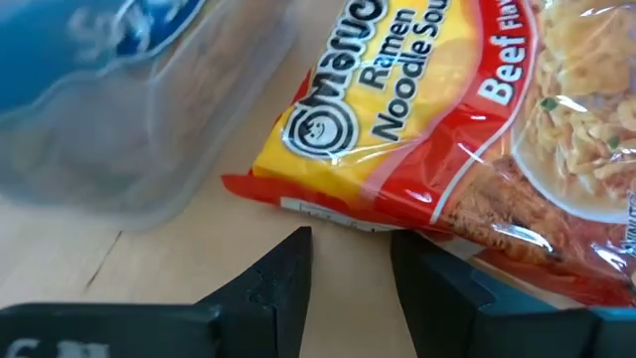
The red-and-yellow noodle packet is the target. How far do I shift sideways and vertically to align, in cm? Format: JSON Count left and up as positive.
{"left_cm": -2.9, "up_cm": 3.8}
